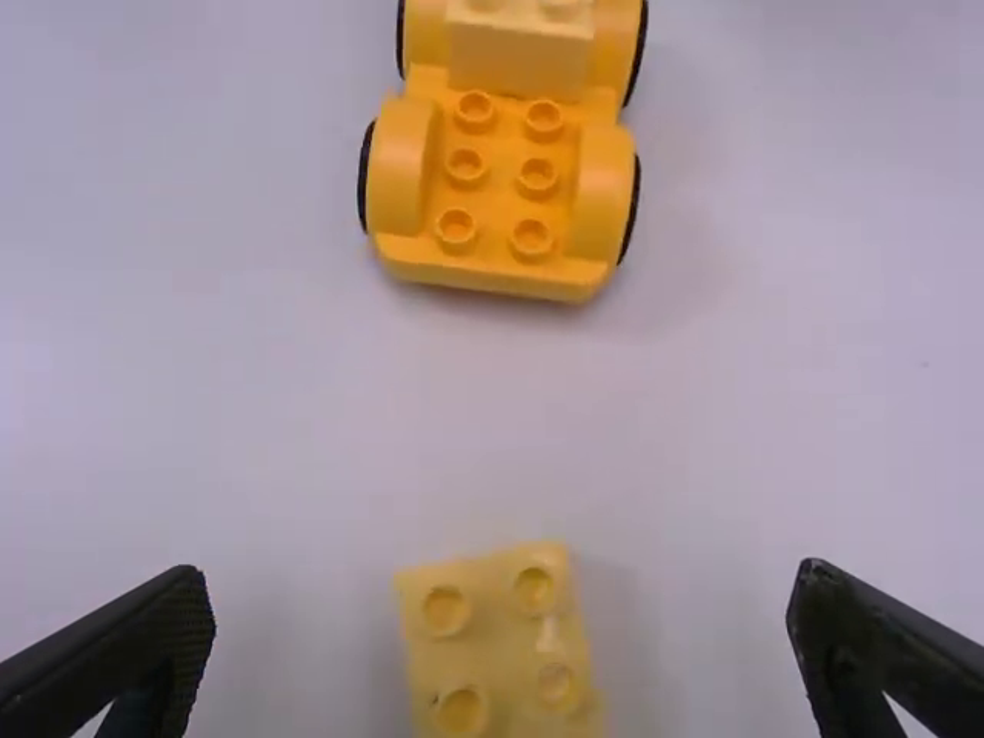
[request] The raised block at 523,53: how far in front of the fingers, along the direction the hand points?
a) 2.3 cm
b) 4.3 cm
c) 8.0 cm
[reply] c
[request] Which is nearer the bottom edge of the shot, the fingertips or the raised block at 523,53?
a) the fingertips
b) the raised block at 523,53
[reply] a
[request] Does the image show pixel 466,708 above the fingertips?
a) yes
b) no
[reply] b
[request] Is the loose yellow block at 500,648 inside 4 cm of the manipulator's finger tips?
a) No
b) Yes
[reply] b
